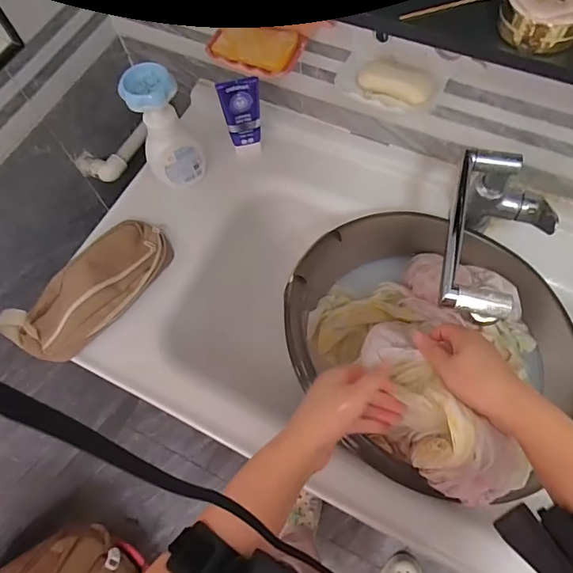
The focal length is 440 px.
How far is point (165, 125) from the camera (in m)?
0.611
